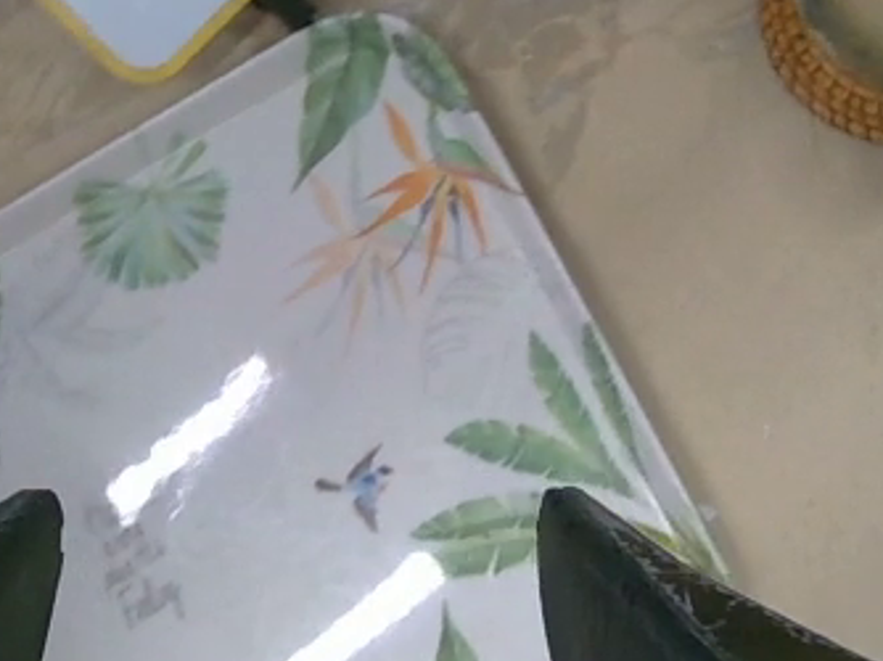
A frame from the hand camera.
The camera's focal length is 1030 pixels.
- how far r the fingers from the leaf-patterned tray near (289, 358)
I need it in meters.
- 0.276 meters
